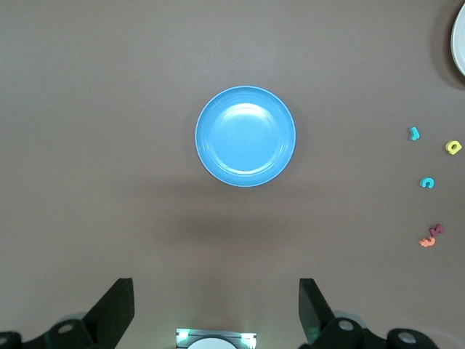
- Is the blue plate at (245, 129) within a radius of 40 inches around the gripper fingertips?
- yes
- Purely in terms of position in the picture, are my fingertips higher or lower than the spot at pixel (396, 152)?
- lower
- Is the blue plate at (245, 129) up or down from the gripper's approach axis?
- up
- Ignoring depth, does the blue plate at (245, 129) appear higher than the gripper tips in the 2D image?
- yes
